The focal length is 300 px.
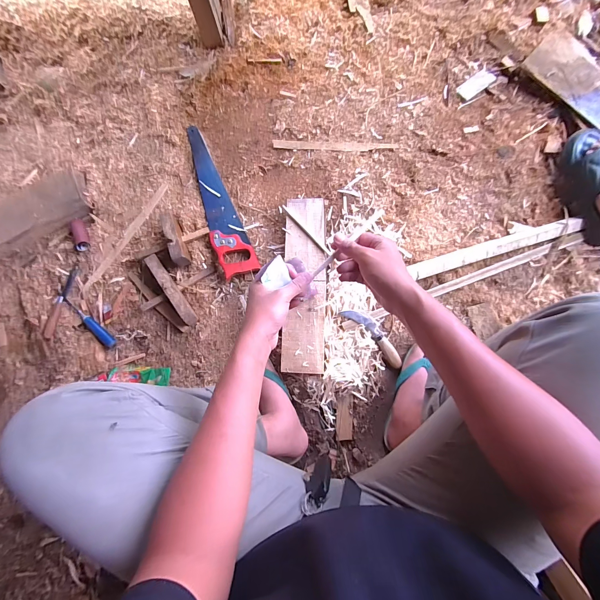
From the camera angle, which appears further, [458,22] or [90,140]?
[90,140]

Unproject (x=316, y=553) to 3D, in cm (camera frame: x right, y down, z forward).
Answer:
(1.4, 22.3, 26.6)

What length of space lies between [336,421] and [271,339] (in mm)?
361

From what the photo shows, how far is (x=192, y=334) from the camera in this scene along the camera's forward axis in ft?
2.465

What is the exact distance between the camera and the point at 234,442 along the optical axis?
13.92 inches

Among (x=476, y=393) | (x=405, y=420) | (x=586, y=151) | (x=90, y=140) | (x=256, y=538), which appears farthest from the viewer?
(x=90, y=140)

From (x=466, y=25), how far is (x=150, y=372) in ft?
3.921

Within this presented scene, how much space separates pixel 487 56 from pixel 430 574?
43.49 inches

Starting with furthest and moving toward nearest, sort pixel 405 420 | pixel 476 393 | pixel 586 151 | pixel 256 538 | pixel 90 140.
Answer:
pixel 90 140
pixel 586 151
pixel 405 420
pixel 256 538
pixel 476 393

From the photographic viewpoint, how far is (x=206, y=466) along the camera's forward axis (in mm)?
331

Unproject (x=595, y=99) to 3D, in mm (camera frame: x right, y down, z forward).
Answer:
(721, -489, 736)

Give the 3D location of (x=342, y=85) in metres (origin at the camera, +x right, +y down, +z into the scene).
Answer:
(0.114, -0.578, 0.813)

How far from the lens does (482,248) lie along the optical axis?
706 millimetres

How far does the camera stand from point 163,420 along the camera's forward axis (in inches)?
14.94

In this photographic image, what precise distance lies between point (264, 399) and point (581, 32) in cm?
122.5

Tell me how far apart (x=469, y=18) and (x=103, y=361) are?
1.293 m

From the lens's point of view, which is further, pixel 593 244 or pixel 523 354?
pixel 593 244

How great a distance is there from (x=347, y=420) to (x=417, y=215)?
0.513m

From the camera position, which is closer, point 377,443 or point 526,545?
point 526,545

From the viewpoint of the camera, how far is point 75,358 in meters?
0.746

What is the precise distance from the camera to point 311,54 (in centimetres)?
81.3

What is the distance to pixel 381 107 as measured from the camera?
0.801 meters

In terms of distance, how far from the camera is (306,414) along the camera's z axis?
2.274 feet
